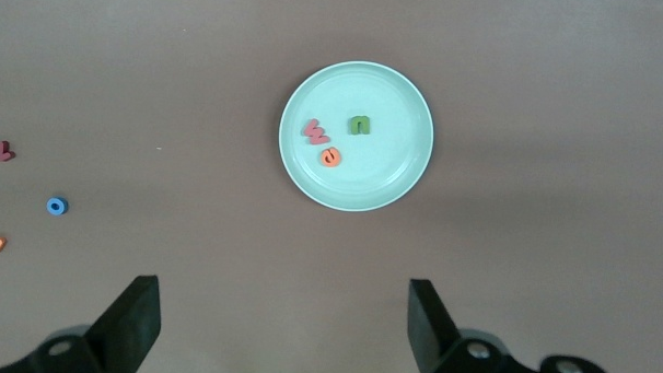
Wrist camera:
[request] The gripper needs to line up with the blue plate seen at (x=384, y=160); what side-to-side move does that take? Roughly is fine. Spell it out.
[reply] Eleven centimetres right.
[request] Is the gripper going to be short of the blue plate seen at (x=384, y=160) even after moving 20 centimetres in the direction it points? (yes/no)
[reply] Yes.
